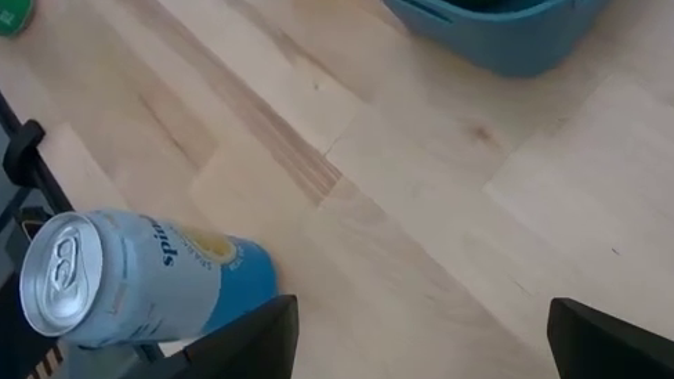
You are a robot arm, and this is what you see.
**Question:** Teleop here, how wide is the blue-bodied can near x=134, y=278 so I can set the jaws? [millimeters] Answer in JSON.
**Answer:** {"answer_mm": 60}

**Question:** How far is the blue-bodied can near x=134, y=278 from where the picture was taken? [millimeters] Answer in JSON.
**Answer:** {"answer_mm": 195}

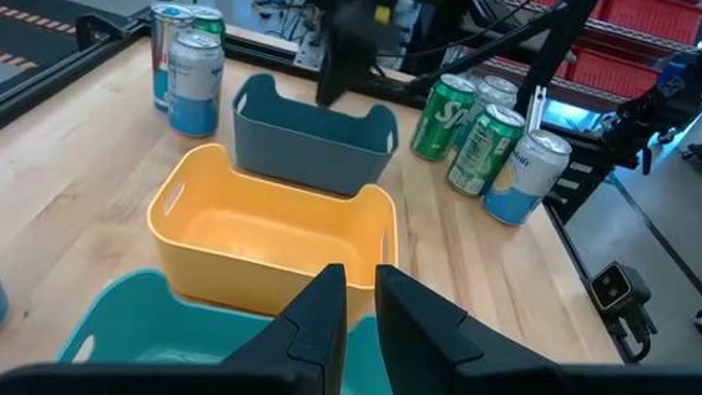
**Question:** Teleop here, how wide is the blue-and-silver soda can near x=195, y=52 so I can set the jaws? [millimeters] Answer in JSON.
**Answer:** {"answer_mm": 61}

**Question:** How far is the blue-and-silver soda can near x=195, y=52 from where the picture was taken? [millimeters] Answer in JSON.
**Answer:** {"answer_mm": 470}

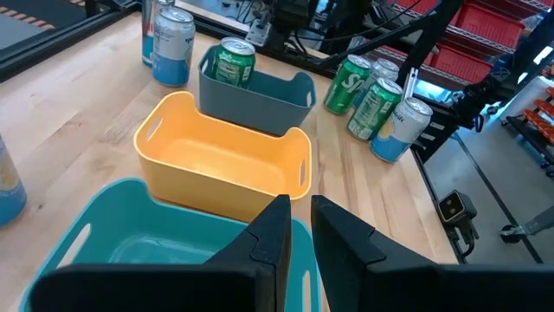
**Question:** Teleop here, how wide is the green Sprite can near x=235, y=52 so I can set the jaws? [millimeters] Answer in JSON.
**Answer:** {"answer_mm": 61}

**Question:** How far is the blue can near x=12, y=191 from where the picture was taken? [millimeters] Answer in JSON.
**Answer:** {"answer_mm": 262}

